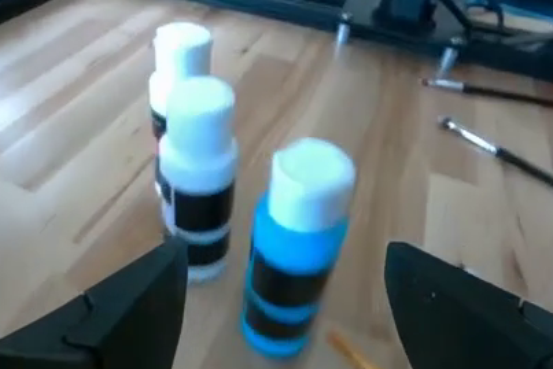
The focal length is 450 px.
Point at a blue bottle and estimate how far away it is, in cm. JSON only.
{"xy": [297, 248], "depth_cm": 15.1}
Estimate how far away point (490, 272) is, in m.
0.25
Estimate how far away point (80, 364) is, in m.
0.05
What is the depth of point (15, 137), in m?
0.30
